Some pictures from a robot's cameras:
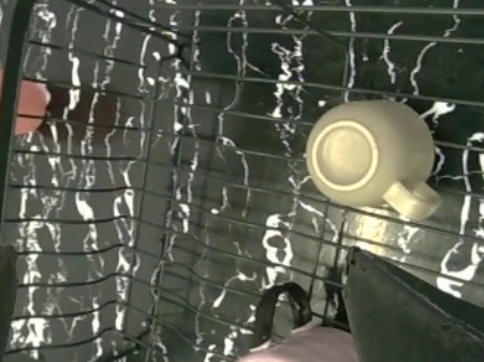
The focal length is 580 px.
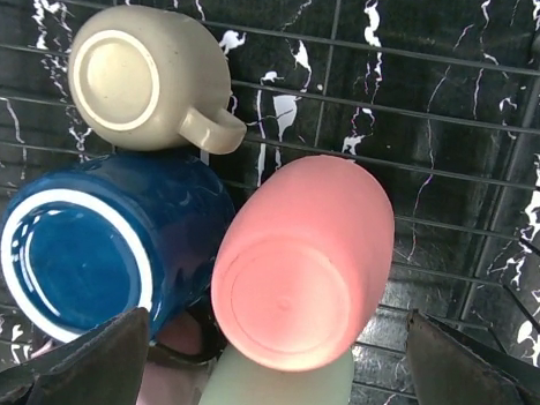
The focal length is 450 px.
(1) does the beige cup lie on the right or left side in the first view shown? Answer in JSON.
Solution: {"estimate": "right"}
